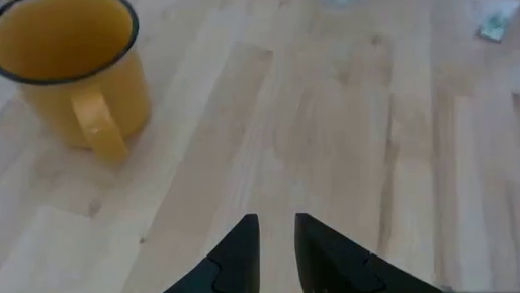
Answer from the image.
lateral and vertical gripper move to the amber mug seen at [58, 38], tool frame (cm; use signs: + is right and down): -17.9, -6.4
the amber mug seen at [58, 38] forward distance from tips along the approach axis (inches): 8.6
